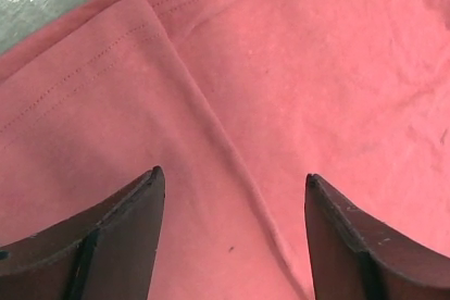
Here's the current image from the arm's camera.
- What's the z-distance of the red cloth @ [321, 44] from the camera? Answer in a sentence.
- It's roughly 274 mm from the lens.
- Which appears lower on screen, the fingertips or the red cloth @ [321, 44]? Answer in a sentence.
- In the picture, the fingertips appear lower than the red cloth @ [321, 44].
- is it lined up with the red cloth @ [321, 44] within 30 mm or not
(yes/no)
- no
